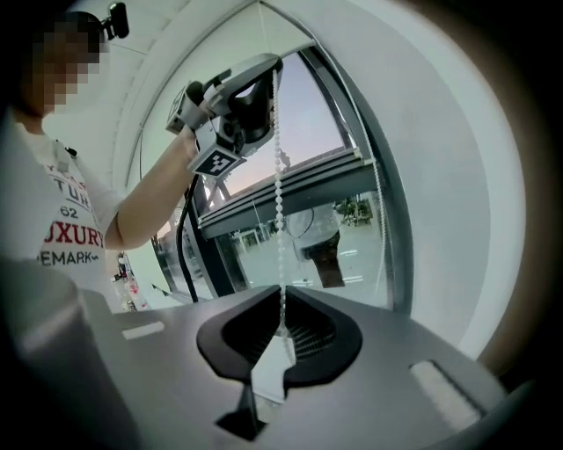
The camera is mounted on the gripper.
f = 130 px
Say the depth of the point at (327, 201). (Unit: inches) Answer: Around 15.5 inches.
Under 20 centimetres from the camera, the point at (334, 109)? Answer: Nope.
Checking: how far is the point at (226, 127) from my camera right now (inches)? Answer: It's 5.4 inches away.
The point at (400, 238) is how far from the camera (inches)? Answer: Close to 13.1 inches.
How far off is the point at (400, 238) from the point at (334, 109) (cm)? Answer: 45.7 centimetres or so.
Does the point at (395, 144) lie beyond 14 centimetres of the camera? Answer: Yep.
